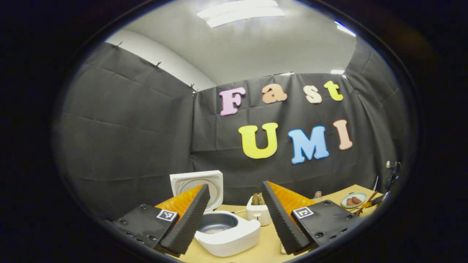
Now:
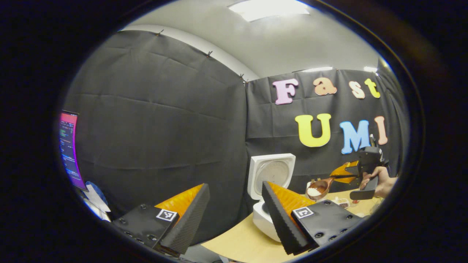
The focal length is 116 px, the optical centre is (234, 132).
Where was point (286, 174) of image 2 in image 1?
[216, 191]
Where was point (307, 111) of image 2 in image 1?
[252, 121]
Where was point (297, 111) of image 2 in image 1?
[242, 122]
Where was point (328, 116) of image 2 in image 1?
[275, 125]
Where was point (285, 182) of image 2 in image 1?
[216, 199]
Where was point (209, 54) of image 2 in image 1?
[157, 65]
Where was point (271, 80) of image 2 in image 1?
[218, 90]
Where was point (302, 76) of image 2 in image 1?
[252, 83]
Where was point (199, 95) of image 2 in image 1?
[140, 110]
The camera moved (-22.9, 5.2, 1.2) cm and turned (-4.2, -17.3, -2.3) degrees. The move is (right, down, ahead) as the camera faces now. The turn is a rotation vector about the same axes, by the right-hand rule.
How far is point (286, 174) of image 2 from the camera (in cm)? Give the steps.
In image 1: (216, 191)
Lens distortion: too large to triangulate
Depth by eye ≈ 55.4 cm
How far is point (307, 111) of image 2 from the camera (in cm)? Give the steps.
In image 1: (252, 121)
Lens distortion: too large to triangulate
Depth by eye ≈ 97.6 cm
